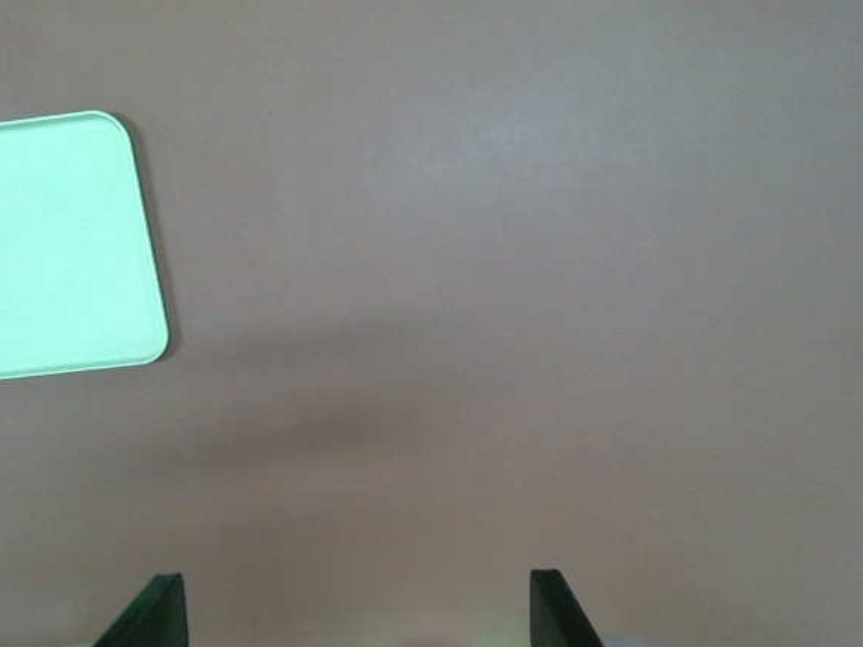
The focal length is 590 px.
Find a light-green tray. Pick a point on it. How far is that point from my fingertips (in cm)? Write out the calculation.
Where the fingertips would meet: pixel (358, 579), depth ≈ 16.4 cm
Light-green tray: pixel (35, 281), depth ≈ 63.6 cm
Forward = object depth - fingertip depth = 63.6 - 16.4 = 47.2 cm
Right of the fingertips ≈ -38.5 cm
Down from the fingertips ≈ -15.3 cm
Distance = sqrt(forward^2 + right^2 + down^2) = sqrt(47.2^2 + (-38.5)^2 + (-15.3)^2) = 62.8 cm
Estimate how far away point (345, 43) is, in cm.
57.5
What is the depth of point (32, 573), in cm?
72.7
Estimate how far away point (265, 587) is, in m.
0.718
